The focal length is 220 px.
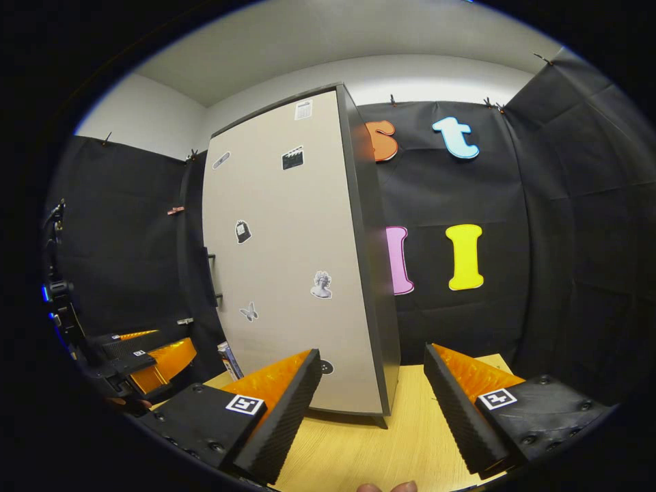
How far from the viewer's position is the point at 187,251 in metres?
1.044

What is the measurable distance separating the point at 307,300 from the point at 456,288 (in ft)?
2.182

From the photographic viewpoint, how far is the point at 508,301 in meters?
0.676

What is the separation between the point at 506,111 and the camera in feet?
2.030

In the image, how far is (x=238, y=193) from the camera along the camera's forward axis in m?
0.443

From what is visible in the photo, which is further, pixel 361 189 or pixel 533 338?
pixel 533 338

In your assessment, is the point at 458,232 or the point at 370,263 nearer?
the point at 370,263

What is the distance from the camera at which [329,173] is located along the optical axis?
0.353 meters

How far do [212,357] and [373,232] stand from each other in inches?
48.87

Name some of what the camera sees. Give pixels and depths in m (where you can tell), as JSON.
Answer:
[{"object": "cabinet", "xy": [289, 274], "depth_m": 0.394}, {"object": "handle", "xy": [212, 276]}]

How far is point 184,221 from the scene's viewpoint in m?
1.052

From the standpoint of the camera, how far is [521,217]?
65.3cm

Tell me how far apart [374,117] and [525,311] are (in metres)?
1.223

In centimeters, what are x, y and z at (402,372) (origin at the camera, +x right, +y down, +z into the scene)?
(23.4, 49.6, 60.3)

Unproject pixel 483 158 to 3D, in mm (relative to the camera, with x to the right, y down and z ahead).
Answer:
(653, -450, 705)

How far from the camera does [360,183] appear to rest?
357 mm

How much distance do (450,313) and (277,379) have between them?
2.863 ft

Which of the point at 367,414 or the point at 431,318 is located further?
the point at 431,318
